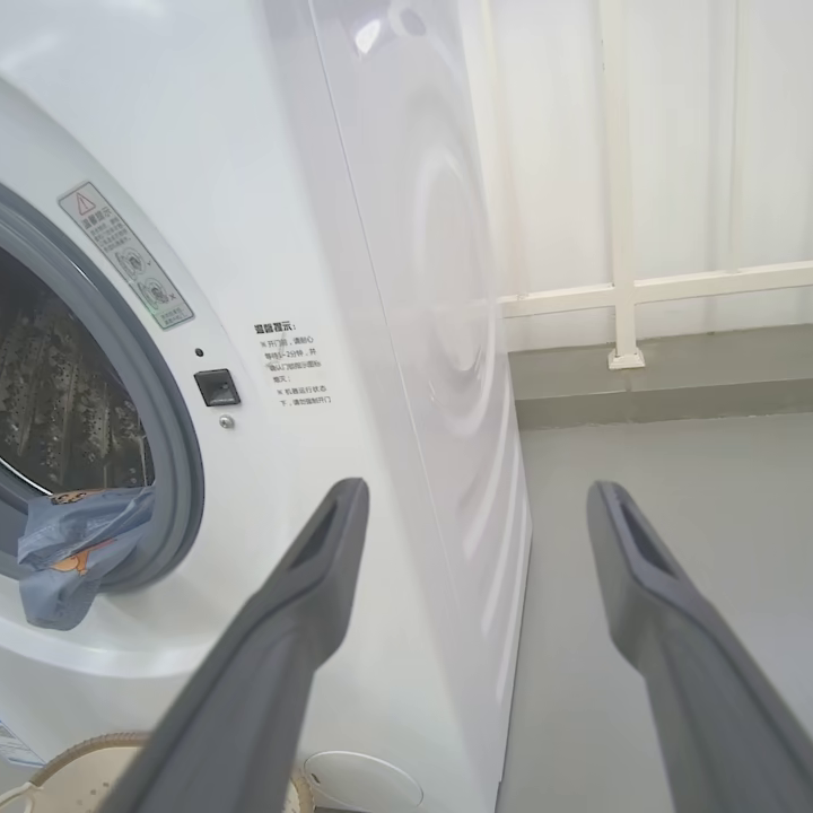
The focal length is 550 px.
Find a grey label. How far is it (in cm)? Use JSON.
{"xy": [82, 201], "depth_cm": 27.6}
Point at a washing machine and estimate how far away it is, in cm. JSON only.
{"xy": [117, 255], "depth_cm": 28.7}
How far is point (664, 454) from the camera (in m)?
0.928
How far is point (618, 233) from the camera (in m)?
0.964
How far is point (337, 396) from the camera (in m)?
0.283
